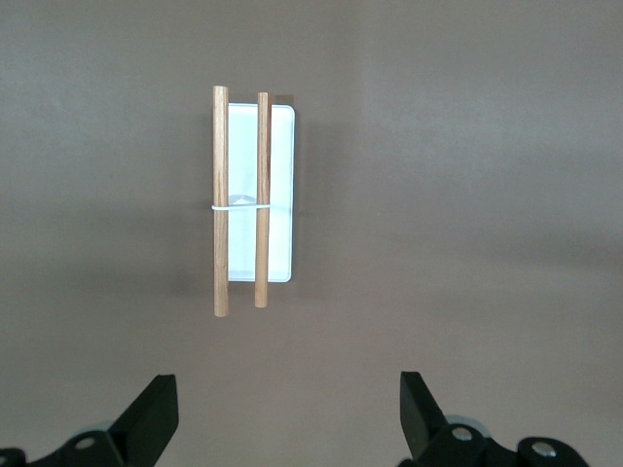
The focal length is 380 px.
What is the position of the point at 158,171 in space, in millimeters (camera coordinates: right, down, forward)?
(-210, -89, 504)

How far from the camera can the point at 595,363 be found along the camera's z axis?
58.1 centimetres

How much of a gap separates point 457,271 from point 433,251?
48 mm

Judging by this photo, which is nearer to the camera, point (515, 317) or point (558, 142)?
point (558, 142)

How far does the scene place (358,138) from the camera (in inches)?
19.86

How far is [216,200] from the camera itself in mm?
389

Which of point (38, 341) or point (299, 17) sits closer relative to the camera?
point (299, 17)

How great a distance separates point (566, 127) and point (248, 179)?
1.433 feet

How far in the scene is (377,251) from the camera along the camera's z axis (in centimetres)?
53.6

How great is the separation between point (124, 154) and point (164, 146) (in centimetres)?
5.4

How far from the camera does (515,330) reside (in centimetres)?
56.6

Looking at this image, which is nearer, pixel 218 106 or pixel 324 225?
pixel 218 106

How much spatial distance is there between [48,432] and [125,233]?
1.119 feet

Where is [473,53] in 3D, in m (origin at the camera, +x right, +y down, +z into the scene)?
(0.207, -0.241, 0.488)

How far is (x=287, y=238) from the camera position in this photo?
523 mm

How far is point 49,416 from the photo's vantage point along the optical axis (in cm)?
56.7

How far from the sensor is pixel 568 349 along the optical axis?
0.575 meters

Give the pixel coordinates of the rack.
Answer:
[248, 213]
